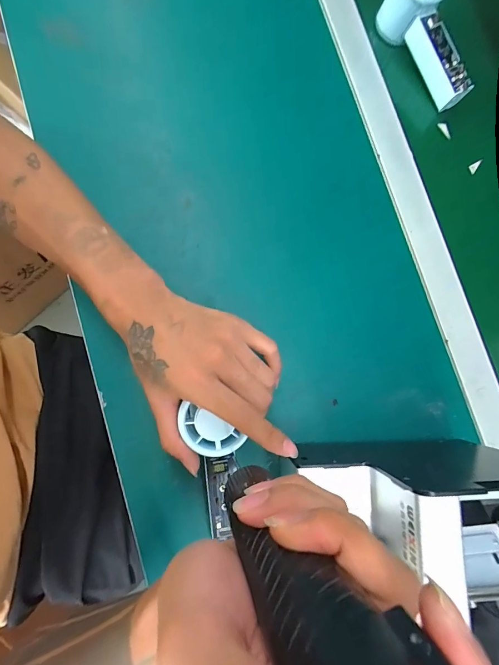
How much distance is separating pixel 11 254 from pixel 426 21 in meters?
0.844

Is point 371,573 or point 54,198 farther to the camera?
point 54,198

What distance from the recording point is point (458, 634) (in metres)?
0.086

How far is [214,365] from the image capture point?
0.240 m

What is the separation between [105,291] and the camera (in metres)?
0.265

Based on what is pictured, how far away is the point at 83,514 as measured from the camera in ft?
1.461

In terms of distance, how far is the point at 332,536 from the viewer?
0.123m

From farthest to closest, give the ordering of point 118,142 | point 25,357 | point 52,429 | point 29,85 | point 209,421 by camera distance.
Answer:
point 29,85 → point 118,142 → point 52,429 → point 25,357 → point 209,421

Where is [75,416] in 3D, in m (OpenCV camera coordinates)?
(-0.248, 0.120, 0.483)

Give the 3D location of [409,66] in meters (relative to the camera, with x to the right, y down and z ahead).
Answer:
(0.191, -0.318, 0.393)

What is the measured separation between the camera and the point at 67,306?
1.042 metres

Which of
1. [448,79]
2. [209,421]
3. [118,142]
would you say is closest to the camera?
[209,421]

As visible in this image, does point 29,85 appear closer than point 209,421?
No

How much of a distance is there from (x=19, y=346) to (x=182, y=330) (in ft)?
1.029

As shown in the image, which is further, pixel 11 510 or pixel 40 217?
pixel 11 510

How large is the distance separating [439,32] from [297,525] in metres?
0.492

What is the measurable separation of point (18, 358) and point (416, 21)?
609 mm

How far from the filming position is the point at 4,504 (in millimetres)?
319

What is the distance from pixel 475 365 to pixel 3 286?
0.946 metres

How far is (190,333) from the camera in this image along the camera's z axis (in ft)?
0.849

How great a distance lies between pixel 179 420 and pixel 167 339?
0.064 metres

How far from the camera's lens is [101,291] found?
0.266 meters

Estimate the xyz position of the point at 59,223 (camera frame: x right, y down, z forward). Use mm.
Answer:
(-156, -89, 276)
